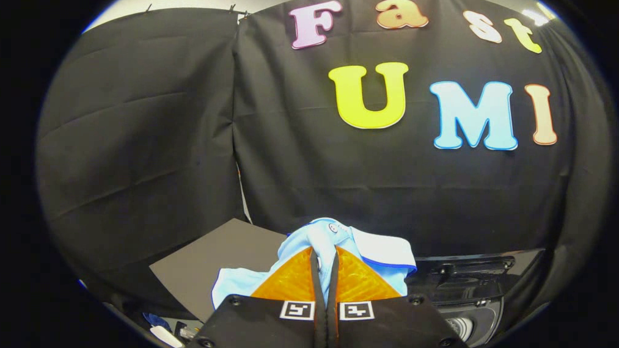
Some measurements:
Question: If you stretched a string from the surface at column 398, row 90 straight to the surface at column 464, row 101, how long would it be, in centimetres? Just the number.
Answer: 26.4

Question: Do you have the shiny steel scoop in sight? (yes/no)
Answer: no

